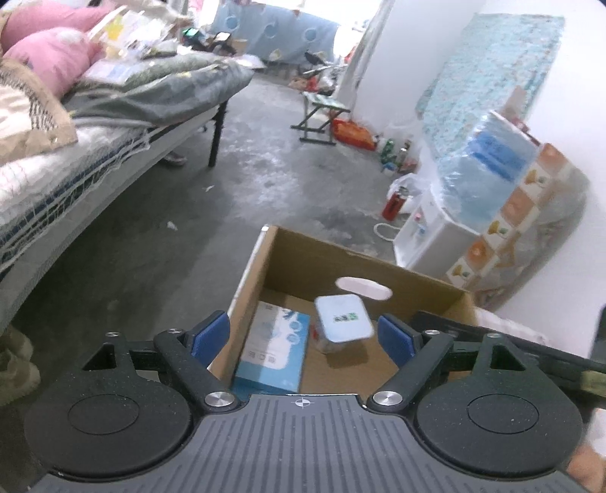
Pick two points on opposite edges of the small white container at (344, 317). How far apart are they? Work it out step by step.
Actual size ≈ 6.0 cm
Edges: (329, 295), (347, 343)
Size in pixels = √((347 − 329)² + (343 − 295)²) = 51 px
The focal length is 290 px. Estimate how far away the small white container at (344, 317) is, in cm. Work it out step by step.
Depth = focal length × actual size ÷ size in pixels = 290 × 6.0 ÷ 51 = 34.1 cm
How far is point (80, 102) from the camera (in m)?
0.38
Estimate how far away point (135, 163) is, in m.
0.65
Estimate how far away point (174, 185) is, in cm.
110.2
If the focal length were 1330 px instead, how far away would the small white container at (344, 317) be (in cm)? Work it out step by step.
Depth = focal length × actual size ÷ size in pixels = 1330 × 6.0 ÷ 51 = 156.5 cm
